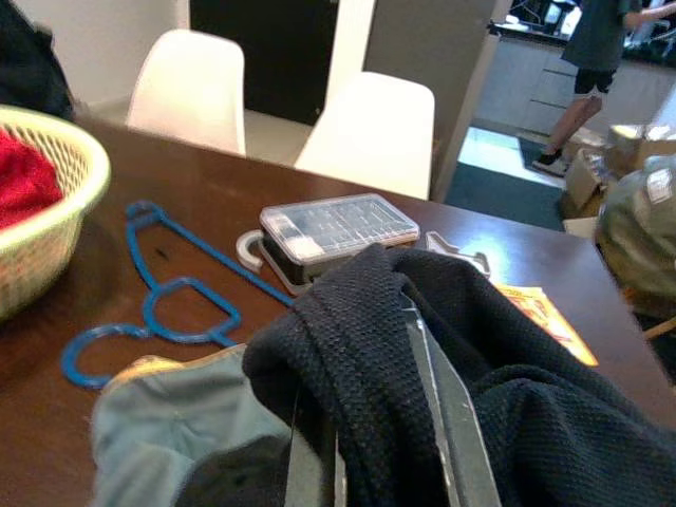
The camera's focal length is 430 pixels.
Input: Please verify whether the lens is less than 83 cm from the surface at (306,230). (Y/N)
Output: Y
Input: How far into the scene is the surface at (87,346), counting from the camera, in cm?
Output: 31.4 cm
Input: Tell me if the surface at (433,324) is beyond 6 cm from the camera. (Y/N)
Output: Y
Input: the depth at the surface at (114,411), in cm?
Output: 25.6 cm
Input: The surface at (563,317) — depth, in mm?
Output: 420 mm
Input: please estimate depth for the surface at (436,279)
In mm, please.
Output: 125 mm
